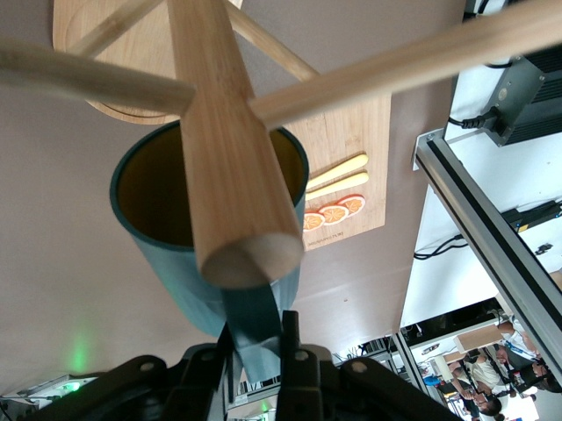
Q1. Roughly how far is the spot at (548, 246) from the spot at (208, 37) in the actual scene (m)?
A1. 1.295

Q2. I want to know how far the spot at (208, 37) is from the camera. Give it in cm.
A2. 11.1

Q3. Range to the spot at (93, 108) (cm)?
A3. 34.2

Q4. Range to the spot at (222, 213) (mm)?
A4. 71

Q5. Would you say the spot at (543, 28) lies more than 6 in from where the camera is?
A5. no

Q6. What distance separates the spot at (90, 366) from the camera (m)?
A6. 0.922

